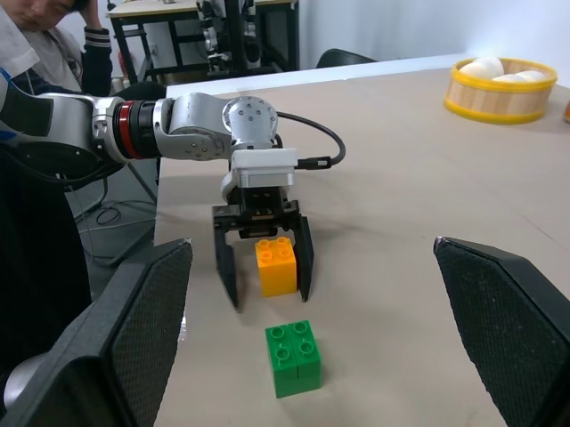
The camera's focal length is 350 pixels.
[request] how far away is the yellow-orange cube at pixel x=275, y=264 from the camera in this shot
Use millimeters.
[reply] 276 millimeters
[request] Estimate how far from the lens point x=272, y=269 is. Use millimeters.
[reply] 277 millimeters
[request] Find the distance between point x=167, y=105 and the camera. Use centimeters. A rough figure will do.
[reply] 33 centimeters
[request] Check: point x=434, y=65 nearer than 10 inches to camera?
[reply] no
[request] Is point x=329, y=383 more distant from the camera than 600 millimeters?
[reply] no
